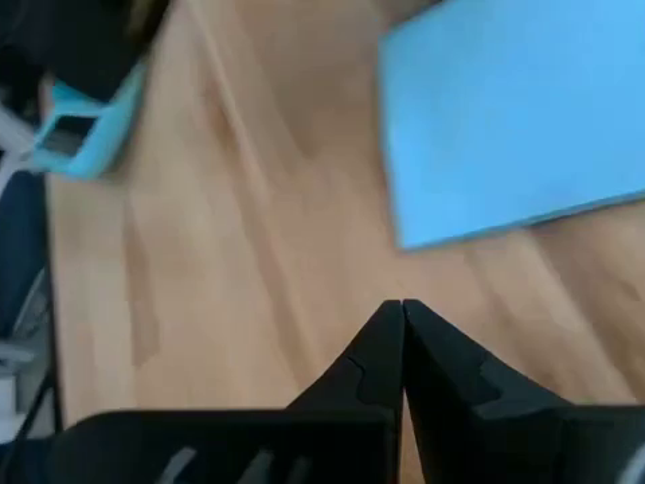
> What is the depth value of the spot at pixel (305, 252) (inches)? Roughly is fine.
7
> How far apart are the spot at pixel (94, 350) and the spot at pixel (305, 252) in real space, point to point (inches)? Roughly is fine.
8
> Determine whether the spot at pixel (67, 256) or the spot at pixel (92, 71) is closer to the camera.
spot at pixel (92, 71)
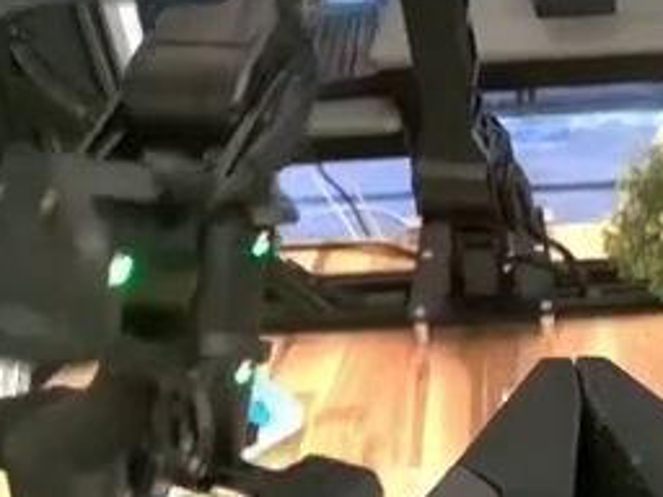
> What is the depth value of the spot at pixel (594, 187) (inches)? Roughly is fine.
121
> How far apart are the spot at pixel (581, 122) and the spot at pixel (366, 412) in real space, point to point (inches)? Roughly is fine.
123
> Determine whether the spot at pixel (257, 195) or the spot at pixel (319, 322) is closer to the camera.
spot at pixel (257, 195)
